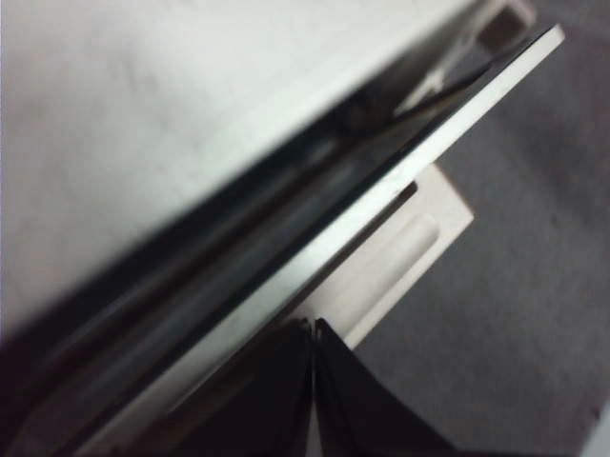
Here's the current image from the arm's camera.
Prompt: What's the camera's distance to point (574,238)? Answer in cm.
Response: Around 38.0 centimetres

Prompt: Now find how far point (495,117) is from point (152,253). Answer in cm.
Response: Around 36.9 centimetres

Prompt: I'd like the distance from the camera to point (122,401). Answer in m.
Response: Around 0.085 metres

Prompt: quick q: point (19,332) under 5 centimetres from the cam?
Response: No

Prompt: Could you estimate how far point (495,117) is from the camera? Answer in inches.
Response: Around 15.6 inches

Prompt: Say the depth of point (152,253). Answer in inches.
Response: Around 4.4 inches

